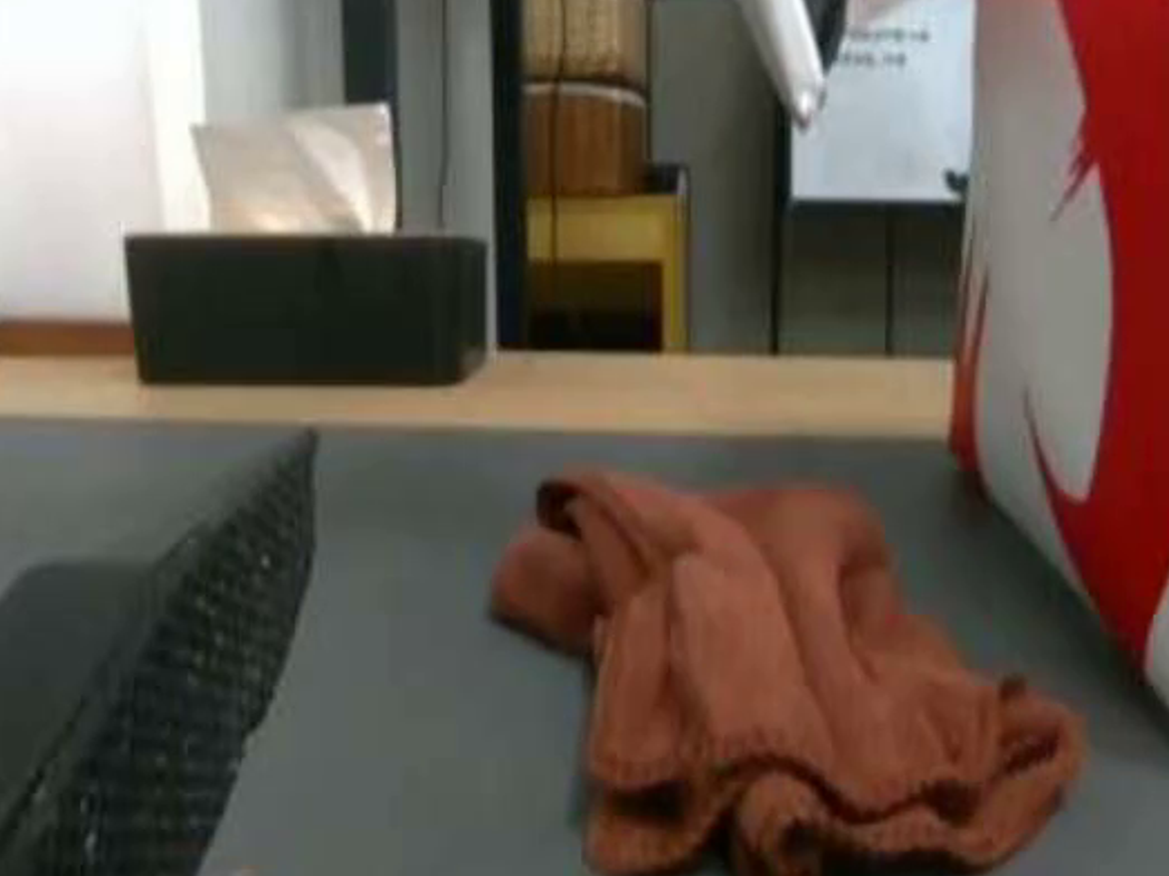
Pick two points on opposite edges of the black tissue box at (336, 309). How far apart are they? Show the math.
Actual size ≈ 24.9 cm
Opposite edges: (132, 308), (485, 310)
Size in pixels = √((485 - 132)² + (310 - 308)²) = 353 px
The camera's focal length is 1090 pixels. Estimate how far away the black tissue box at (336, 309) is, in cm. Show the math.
Depth = focal length × actual size / size in pixels = 1090 × 24.9 / 353 = 76.9 cm
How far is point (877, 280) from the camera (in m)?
2.667
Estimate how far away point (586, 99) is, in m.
2.308
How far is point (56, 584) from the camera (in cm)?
8.9
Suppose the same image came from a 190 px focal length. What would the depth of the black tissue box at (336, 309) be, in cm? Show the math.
Depth = focal length × actual size / size in pixels = 190 × 24.9 / 353 = 13.4 cm
